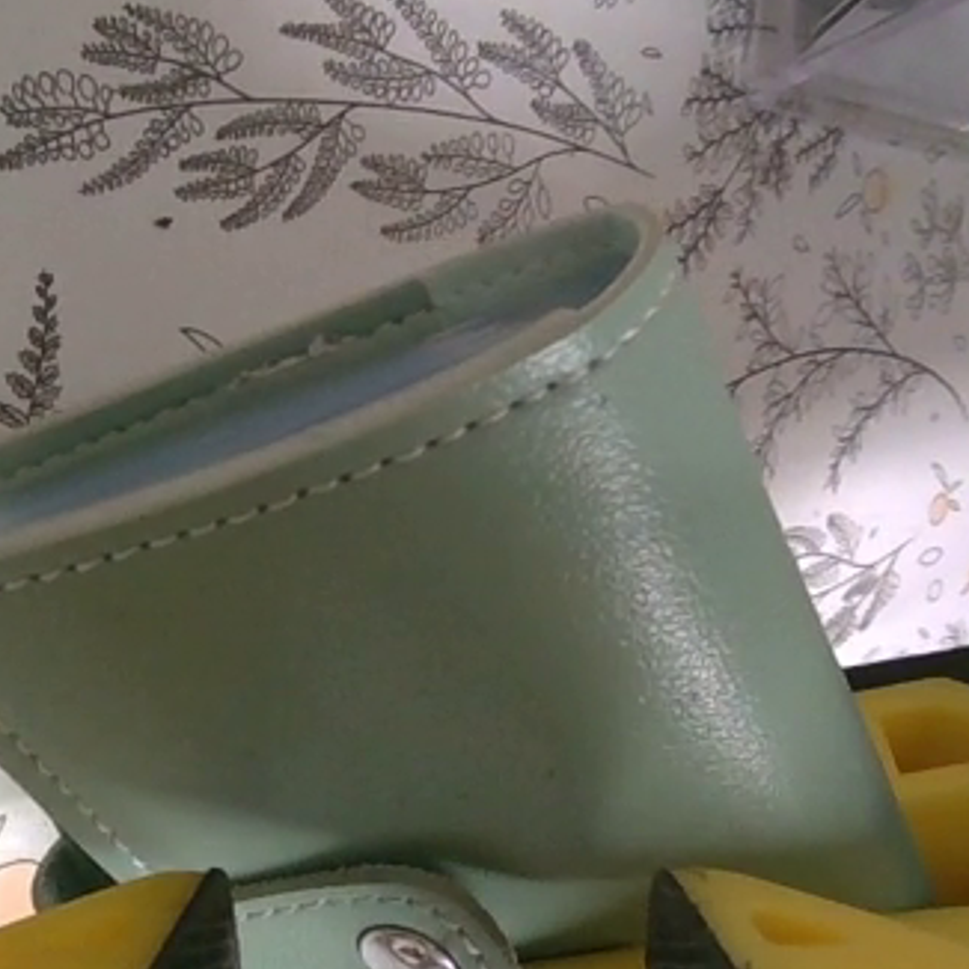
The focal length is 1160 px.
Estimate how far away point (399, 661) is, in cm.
8.6
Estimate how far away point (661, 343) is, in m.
0.080
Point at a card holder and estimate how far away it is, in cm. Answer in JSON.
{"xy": [423, 581], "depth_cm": 8.2}
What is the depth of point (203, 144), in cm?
14.3
